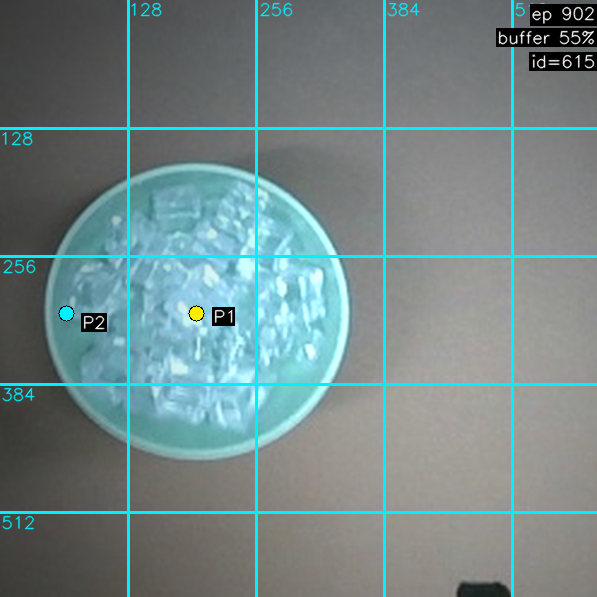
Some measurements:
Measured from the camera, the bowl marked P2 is 16.7 inches away.
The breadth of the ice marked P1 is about 4.7 inches.
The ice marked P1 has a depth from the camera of 16.8 inches.
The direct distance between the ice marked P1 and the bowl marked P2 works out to 2.3 inches.
